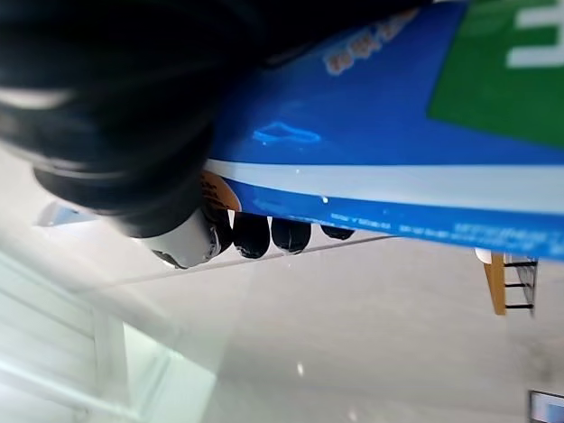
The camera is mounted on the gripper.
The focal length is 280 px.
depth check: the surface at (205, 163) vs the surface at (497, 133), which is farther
the surface at (205, 163)
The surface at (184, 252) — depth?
103 mm
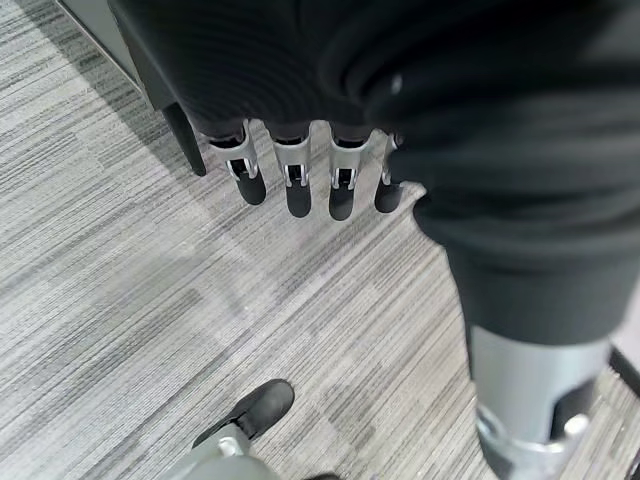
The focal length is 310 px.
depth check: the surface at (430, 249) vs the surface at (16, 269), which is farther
the surface at (430, 249)
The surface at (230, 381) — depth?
571 mm
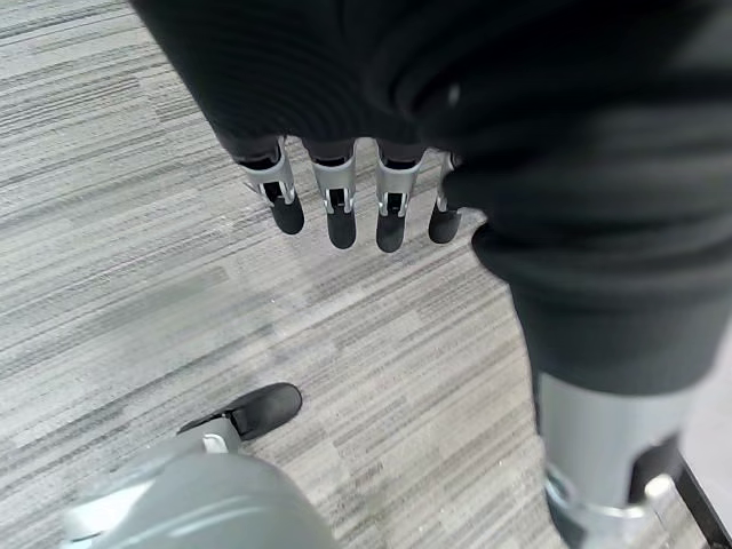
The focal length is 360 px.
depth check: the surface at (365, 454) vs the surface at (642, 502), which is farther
the surface at (365, 454)
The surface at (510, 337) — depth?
742 mm
